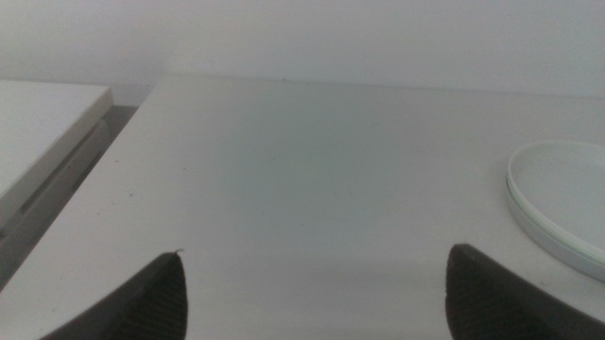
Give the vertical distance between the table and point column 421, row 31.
7.8 cm

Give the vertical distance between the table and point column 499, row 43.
6.7 cm

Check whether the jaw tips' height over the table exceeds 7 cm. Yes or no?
Yes

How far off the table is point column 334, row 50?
4.7 cm

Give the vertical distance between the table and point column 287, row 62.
2.7 cm

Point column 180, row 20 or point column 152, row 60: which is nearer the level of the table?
Point column 152, row 60

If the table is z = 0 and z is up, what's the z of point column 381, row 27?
8.1 cm

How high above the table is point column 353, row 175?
0.0 cm

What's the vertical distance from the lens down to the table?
24.2 cm

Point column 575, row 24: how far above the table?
9.8 cm

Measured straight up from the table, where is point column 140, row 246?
0.0 cm

